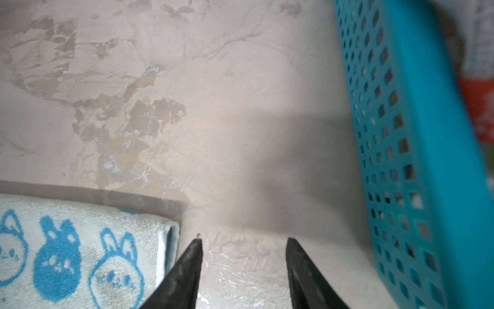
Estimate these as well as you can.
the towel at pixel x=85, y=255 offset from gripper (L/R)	Left by 14.1 centimetres.
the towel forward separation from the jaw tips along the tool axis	4.0 centimetres.
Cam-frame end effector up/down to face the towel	Down.
